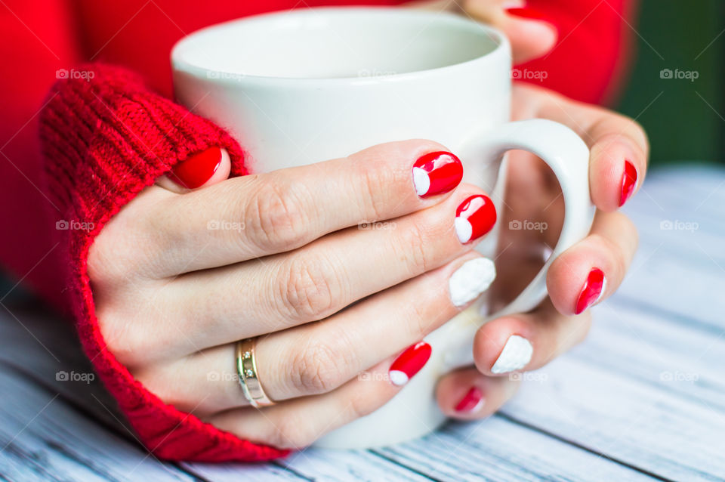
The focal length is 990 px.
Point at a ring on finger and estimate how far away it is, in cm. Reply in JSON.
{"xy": [250, 374], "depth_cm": 24.9}
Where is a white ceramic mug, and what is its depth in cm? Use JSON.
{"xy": [368, 107], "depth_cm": 22.7}
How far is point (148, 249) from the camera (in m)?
0.24
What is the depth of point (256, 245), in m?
0.24
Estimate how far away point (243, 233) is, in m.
0.23
